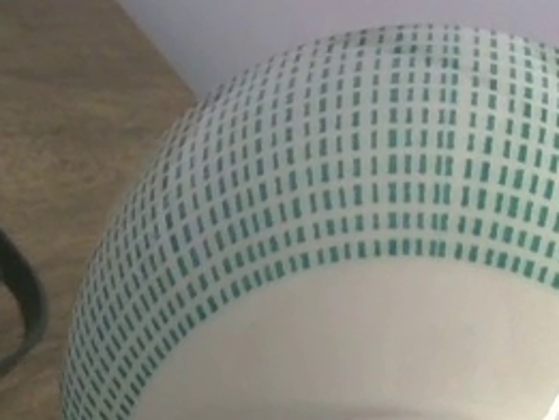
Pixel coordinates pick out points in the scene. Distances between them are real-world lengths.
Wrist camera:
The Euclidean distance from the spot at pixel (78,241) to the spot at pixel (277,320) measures 0.374 m.
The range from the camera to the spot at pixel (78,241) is 0.451 m.
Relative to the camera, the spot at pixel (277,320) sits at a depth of 0.090 m.
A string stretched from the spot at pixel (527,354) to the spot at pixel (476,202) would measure 0.018 m.
